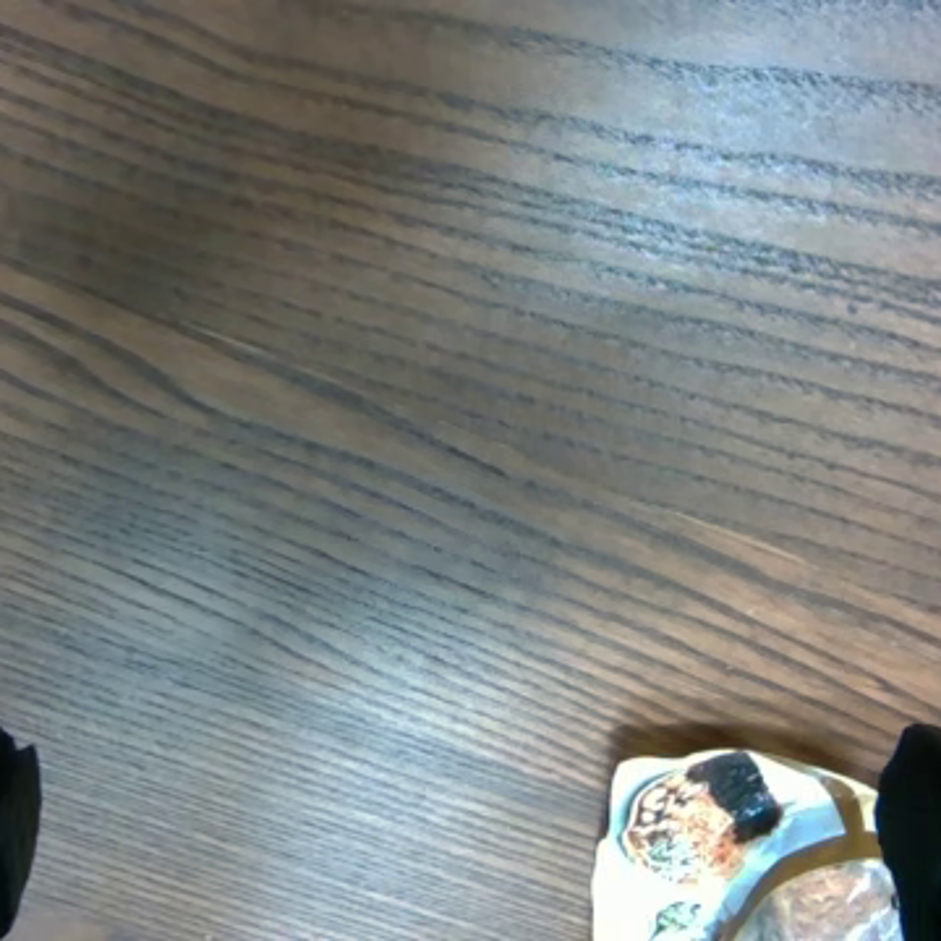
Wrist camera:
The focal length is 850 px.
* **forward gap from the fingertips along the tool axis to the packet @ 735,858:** 6.7 centimeters.
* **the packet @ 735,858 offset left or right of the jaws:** 7.2 centimeters right.
